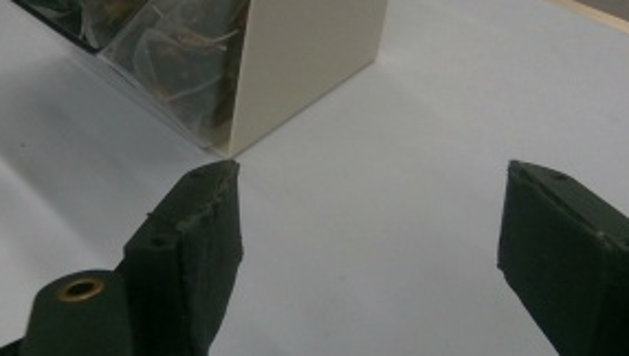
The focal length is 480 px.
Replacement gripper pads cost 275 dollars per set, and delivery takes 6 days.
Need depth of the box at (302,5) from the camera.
About 0.21 m.

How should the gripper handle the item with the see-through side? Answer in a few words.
Grip gently, avoid crushing it.

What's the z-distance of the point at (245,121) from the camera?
Somewhere near 0.22 m.

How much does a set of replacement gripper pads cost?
A set of replacement gripper pads costs 275 dollars.

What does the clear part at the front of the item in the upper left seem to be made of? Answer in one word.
Plastic

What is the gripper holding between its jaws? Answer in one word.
Nothing

